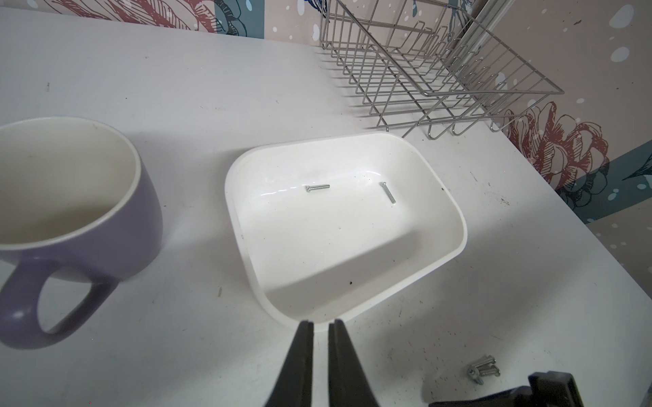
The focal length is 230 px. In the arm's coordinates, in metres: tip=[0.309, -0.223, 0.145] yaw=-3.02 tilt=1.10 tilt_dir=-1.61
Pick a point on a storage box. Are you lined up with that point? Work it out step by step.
Storage box: pixel (352, 257)
Going straight down, the gripper lands at: (275, 349)
Offset right in the picture: about 0.079 m
Offset up in the picture: about 0.087 m
Picture right, in the arm's axes = (cos(yaw), sin(yaw)) = (cos(-3.02), sin(-3.02)) = (-0.993, -0.121)
Picture up, in the arm's axes = (-sin(yaw), cos(yaw)) = (0.121, -0.993)
Move = offset right * picture right + offset up * picture up = 0.079 * (-0.993, -0.121) + 0.087 * (0.121, -0.993) = (-0.068, -0.096) m
Target = tip + move = (0.309, -0.223) + (-0.068, -0.096) = (0.241, -0.319) m
Length of the move = sqrt((-0.068)^2 + (-0.096)^2) = 0.118 m
Lined up (within 0.02 m)? 0.118 >= 0.02, so no
